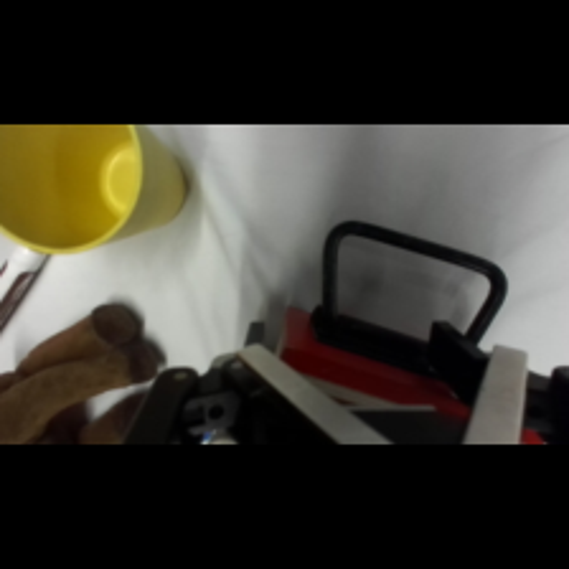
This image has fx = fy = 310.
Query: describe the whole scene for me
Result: a gripper with pale fingers is over a red object with a black loop, on a white surface. a yellow cup is at the upper left, with a soft-looking brown thing below it. the picture is a bit blurry and has black bars along the top and bottom.
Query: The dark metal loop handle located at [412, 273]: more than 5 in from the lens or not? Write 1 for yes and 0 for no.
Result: 1
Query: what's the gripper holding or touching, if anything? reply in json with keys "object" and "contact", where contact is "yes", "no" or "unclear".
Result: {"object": "red object with a black loop", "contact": "unclear"}
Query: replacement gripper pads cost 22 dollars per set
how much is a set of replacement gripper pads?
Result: 22 dollars
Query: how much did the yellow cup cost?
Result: can't tell from the photo
